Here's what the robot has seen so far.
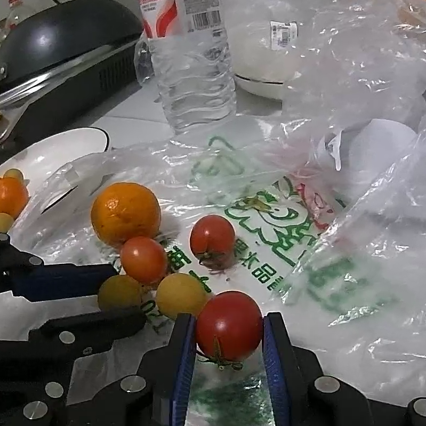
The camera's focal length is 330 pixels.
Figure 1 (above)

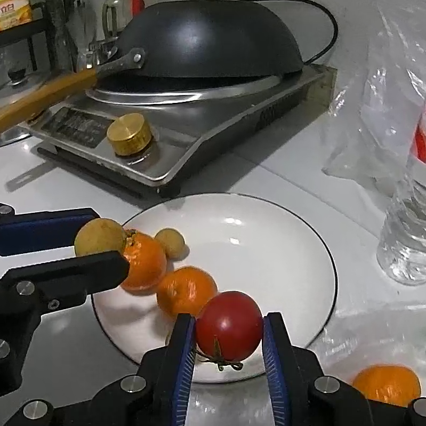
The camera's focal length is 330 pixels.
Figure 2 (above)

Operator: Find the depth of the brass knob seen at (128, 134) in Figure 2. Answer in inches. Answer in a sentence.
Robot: Along the camera's viewing axis, the brass knob seen at (128, 134) in Figure 2 is 10 inches out.
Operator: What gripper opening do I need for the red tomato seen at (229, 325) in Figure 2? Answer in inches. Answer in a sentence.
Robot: The true width of the red tomato seen at (229, 325) in Figure 2 is 1 inch.
